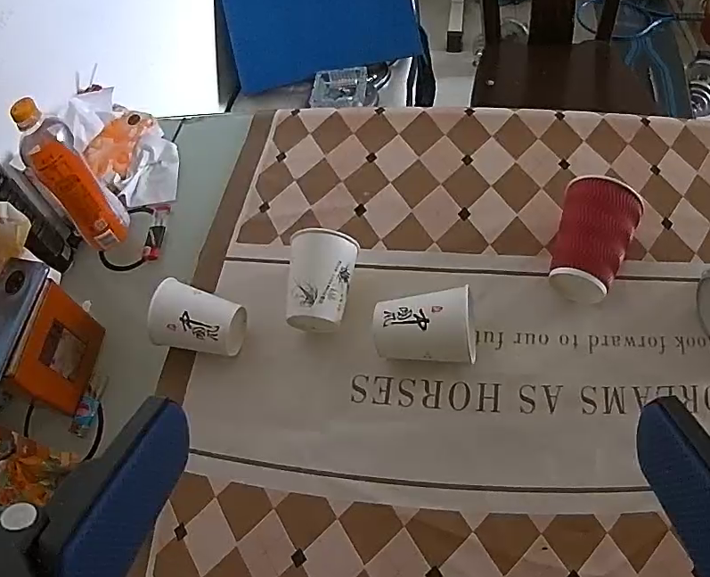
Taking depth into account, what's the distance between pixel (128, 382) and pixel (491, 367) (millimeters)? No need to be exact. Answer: It comes to 393mm.
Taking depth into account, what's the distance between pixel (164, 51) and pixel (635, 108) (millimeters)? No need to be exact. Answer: It comes to 1039mm.
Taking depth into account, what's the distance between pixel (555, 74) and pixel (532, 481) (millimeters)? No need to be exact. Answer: It comes to 1066mm.
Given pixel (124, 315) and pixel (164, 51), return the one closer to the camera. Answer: The closer one is pixel (124, 315).
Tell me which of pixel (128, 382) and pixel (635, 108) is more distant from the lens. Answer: Pixel (635, 108) is the more distant one.
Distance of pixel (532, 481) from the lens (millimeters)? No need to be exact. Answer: It's about 458mm away.
